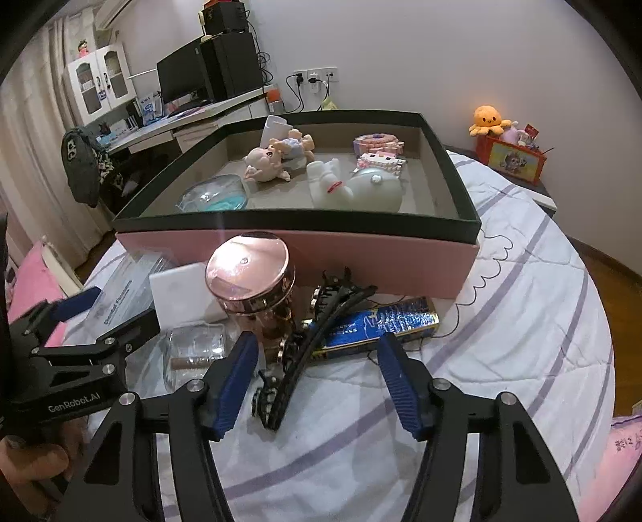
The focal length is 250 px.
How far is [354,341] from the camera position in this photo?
0.123 m

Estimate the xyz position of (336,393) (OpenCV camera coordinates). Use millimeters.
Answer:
(11, 60, 117)

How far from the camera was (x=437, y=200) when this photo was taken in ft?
0.610

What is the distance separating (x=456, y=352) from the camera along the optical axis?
0.387ft

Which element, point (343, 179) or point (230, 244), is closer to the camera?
point (230, 244)

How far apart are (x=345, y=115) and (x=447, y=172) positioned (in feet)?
0.600

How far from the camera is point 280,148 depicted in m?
0.235

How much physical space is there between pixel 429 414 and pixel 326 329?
6.9 cm

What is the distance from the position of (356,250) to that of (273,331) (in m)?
0.060

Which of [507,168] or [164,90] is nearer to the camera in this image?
[507,168]

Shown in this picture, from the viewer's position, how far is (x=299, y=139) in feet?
0.828

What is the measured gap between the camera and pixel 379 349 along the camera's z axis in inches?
4.44

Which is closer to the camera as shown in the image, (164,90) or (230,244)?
(230,244)

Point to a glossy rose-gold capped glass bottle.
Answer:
[250,281]

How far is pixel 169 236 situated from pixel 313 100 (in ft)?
4.370

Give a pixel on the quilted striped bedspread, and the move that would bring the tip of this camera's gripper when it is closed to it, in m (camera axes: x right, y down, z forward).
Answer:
[501,321], offset (0.116, -0.007, -0.007)

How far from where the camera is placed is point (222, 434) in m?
0.063

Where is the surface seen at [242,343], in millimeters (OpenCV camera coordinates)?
(-32, 29, 102)

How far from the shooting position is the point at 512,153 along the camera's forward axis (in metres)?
0.722
